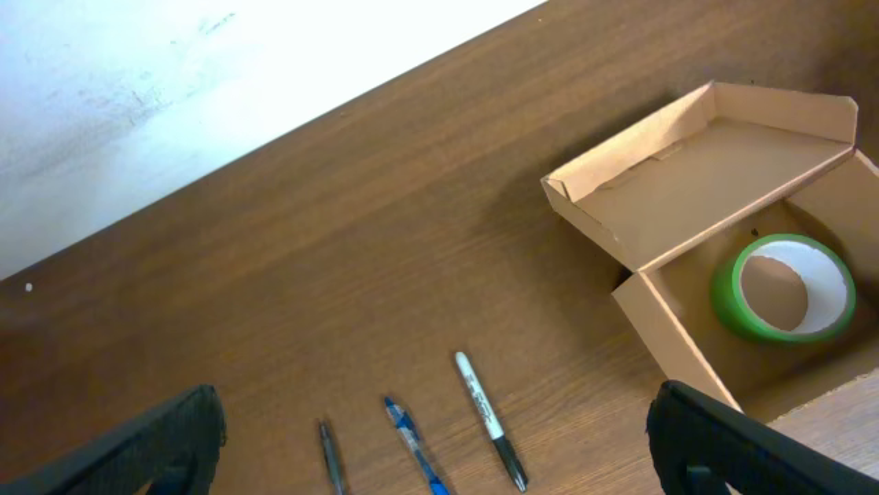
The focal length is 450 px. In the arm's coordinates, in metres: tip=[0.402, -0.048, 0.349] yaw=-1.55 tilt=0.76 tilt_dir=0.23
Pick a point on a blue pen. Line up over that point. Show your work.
Blue pen: at (401, 420)
Spot straight below the gripper: (508, 386)
Error right in the image ≈ -0.105 m
Error up in the image ≈ -0.033 m
Image right, in the arm's axes = (cos(yaw), sin(yaw)) = (cos(-1.55), sin(-1.55)) = (0.021, -1.000)
Image up, in the arm's axes = (-sin(yaw), cos(yaw)) = (1.000, 0.021)
Move = error right × image right + error up × image up = -0.105 × (0.021, -1.000) + (-0.033) × (1.000, 0.021) = (-0.035, 0.104) m
Goal = tip + move = (0.402, -0.048) + (-0.035, 0.104) = (0.367, 0.056) m
Distance to move = √((-0.035)² + 0.104²) = 0.110 m
Lined up already (within 0.02 m)? 0.110 ≥ 0.02, so no
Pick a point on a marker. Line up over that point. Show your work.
Marker: at (492, 425)
Spot straight below the gripper: (508, 386)
Error right in the image ≈ -0.016 m
Error up in the image ≈ -0.036 m
Image right, in the arm's axes = (cos(yaw), sin(yaw)) = (cos(-1.55), sin(-1.55)) = (0.021, -1.000)
Image up, in the arm's axes = (-sin(yaw), cos(yaw)) = (1.000, 0.021)
Move = error right × image right + error up × image up = -0.016 × (0.021, -1.000) + (-0.036) × (1.000, 0.021) = (-0.036, 0.015) m
Goal = tip + move = (0.402, -0.048) + (-0.036, 0.015) = (0.366, -0.033) m
Distance to move = √((-0.036)² + 0.015²) = 0.039 m
Lined up already (within 0.02 m)? 0.039 ≥ 0.02, so no
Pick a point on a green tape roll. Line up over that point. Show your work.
Green tape roll: at (794, 249)
Spot straight below the gripper: (508, 386)
Error right in the image ≈ 0.252 m
Error up in the image ≈ 0.117 m
Image right, in the arm's axes = (cos(yaw), sin(yaw)) = (cos(-1.55), sin(-1.55)) = (0.021, -1.000)
Image up, in the arm's axes = (-sin(yaw), cos(yaw)) = (1.000, 0.021)
Move = error right × image right + error up × image up = 0.252 × (0.021, -1.000) + 0.117 × (1.000, 0.021) = (0.122, -0.250) m
Goal = tip + move = (0.402, -0.048) + (0.122, -0.250) = (0.524, -0.298) m
Distance to move = √(0.122² + (-0.250)²) = 0.278 m
Lined up already (within 0.02 m)? 0.278 ≥ 0.02, so no
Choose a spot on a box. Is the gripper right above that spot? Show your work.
Box: at (739, 167)
Spot straight below the gripper: (508, 386)
Error right in the image ≈ 0.203 m
Error up in the image ≈ 0.181 m
Image right, in the arm's axes = (cos(yaw), sin(yaw)) = (cos(-1.55), sin(-1.55)) = (0.021, -1.000)
Image up, in the arm's axes = (-sin(yaw), cos(yaw)) = (1.000, 0.021)
Move = error right × image right + error up × image up = 0.203 × (0.021, -1.000) + 0.181 × (1.000, 0.021) = (0.185, -0.199) m
Goal = tip + move = (0.402, -0.048) + (0.185, -0.199) = (0.587, -0.247) m
Distance to move = √(0.185² + (-0.199)²) = 0.272 m
Lined up (within 0.02 m)? 0.272 ≥ 0.02, so no
